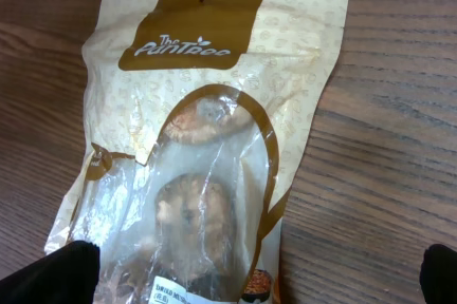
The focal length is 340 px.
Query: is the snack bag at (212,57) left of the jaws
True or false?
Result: True.
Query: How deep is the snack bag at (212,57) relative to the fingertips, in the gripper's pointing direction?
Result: 4.0 in ahead.
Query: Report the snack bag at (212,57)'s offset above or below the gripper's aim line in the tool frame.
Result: It's 1.4 in up in the gripper's frame.
